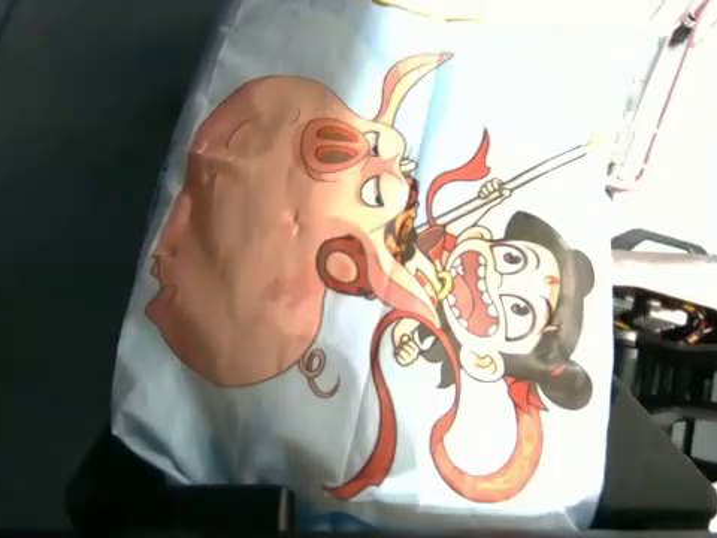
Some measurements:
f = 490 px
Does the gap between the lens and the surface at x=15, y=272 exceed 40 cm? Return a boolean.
false
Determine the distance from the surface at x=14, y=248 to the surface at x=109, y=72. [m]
0.102
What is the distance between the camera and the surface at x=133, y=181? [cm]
23.2
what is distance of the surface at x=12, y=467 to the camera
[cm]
19.2
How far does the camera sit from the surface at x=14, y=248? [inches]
8.5
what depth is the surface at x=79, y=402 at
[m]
0.199
